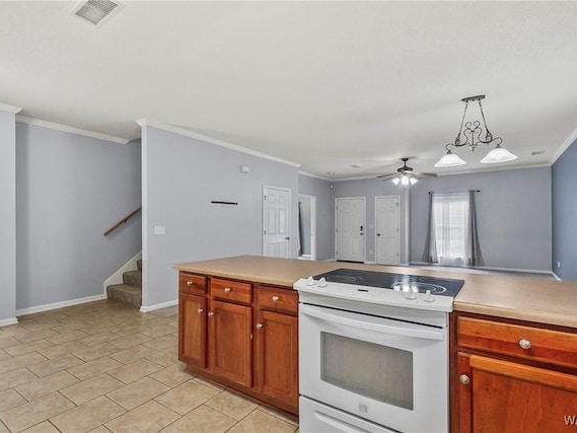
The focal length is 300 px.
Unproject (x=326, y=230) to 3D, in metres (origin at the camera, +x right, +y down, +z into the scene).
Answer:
(1.18, 0.44, 9.58)

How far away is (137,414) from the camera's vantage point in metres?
1.95

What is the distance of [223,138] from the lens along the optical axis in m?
5.14

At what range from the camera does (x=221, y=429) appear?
180 centimetres

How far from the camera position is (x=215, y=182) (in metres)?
5.24

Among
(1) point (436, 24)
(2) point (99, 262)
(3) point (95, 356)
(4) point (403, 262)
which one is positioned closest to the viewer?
(1) point (436, 24)

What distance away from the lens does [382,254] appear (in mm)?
9054

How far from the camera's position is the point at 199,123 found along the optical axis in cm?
434

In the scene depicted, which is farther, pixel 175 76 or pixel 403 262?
pixel 403 262

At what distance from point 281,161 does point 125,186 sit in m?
3.19

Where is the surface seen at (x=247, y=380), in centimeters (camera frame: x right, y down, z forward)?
(-27, 109, 202)

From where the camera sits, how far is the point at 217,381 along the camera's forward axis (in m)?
2.28

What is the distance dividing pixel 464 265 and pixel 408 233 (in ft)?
5.28

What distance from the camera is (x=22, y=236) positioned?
13.4 feet

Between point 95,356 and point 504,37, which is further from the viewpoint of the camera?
point 95,356

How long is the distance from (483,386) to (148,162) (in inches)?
169

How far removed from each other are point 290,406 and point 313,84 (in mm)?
2795

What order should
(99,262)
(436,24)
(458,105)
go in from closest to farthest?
(436,24) → (458,105) → (99,262)

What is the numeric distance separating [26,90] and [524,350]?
4.60 metres

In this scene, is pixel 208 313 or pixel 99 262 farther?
pixel 99 262

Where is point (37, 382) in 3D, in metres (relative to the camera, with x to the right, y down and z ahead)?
(-1.93, 1.27, 2.32)

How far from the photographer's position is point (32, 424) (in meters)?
1.84

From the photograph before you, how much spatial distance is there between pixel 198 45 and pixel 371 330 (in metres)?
2.38
